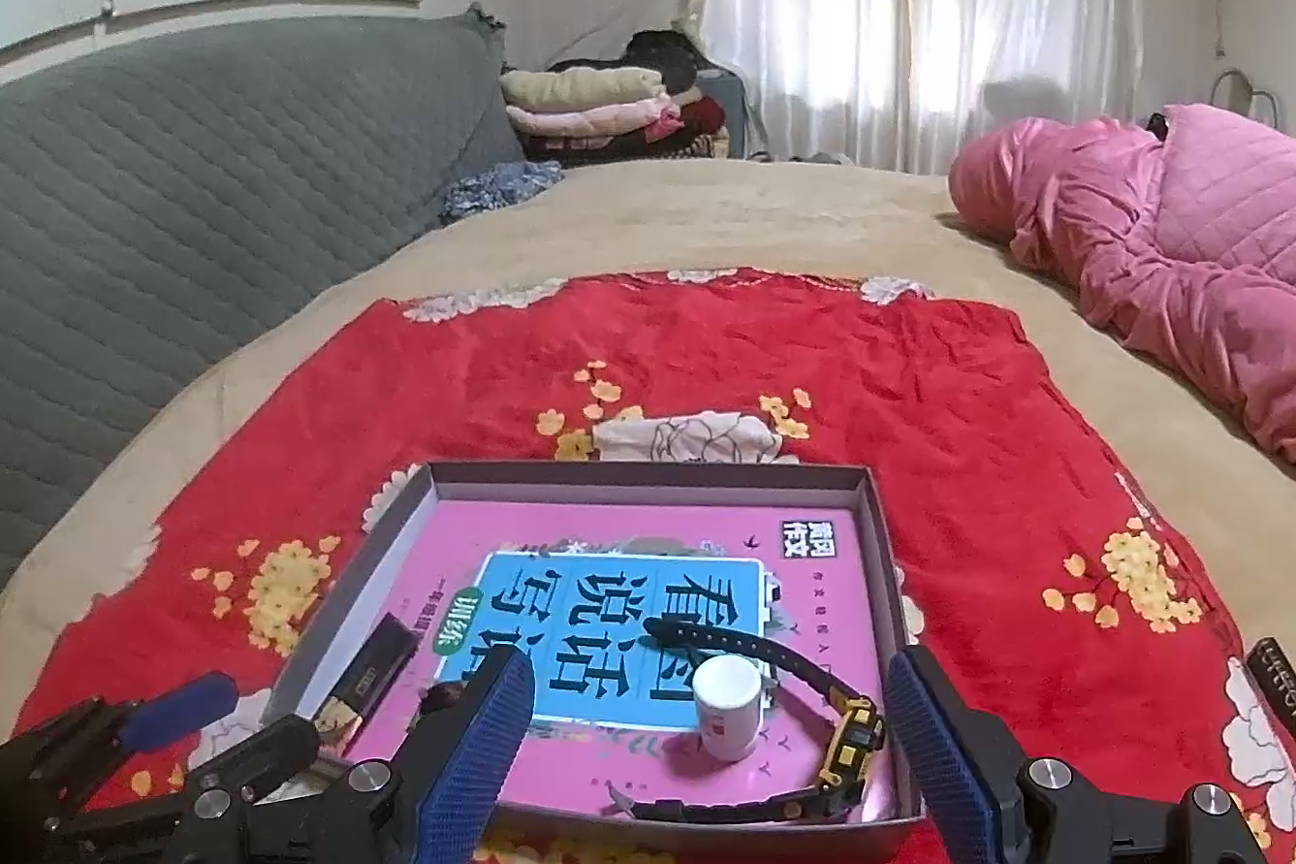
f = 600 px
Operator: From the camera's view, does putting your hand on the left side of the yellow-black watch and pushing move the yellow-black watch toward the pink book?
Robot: No
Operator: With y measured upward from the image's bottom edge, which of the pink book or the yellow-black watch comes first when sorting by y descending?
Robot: The pink book
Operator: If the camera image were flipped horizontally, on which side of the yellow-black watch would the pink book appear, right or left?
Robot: Right
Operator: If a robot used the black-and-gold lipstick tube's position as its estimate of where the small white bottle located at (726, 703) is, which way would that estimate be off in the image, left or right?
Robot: Left
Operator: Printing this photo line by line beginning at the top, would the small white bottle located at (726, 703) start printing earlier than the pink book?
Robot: No
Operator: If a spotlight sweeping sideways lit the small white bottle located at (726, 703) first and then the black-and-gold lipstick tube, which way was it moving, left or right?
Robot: Left
